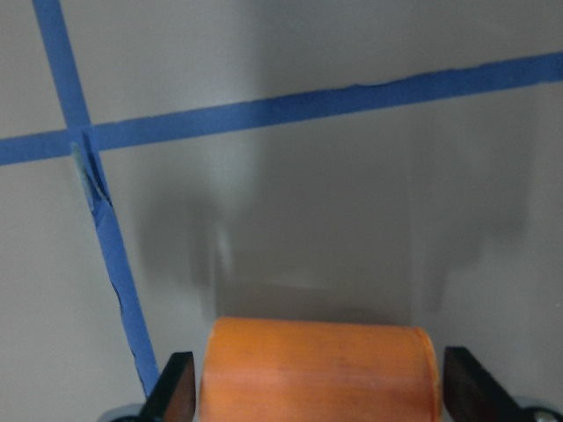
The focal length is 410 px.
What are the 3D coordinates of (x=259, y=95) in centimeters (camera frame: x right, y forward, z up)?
(-0.9, 15.0, 4.3)

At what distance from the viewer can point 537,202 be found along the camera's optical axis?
0.513 ft

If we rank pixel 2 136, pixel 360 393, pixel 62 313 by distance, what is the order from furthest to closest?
pixel 62 313
pixel 2 136
pixel 360 393

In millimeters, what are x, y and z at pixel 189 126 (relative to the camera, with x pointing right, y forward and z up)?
(-36, 155, 33)

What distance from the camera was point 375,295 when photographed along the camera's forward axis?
0.17 meters

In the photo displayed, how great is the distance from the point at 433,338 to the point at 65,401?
0.17m

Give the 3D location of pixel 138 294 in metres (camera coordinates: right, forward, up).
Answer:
(-0.063, 0.176, -0.035)

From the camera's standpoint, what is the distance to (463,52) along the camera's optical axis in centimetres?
14.3

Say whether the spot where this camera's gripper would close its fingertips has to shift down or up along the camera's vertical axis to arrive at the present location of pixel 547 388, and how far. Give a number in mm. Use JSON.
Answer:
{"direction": "down", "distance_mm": 20}

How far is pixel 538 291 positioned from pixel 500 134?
0.07 meters

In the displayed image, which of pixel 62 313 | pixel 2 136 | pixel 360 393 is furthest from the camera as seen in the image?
pixel 62 313

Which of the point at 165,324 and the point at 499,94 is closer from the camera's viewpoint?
the point at 499,94

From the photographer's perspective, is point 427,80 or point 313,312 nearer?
point 427,80

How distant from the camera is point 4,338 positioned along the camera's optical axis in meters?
0.18

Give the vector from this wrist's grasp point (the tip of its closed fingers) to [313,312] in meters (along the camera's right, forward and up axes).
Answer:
(0.000, 0.014, 0.015)

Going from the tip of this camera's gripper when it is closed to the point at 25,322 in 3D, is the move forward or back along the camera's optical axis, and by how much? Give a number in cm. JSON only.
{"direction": "forward", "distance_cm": 2.2}

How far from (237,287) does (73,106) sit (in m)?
0.10

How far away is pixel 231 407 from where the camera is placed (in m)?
0.14

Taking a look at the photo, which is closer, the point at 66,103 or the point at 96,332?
the point at 66,103

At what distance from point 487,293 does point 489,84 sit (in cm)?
8.3

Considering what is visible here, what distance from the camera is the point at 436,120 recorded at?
0.491ft

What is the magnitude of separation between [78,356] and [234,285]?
0.268 feet

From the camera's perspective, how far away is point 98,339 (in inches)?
7.19

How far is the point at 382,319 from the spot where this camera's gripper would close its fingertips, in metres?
0.03

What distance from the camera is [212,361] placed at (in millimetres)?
142

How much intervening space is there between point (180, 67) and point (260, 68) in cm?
2.9

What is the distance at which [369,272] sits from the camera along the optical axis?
0.551ft
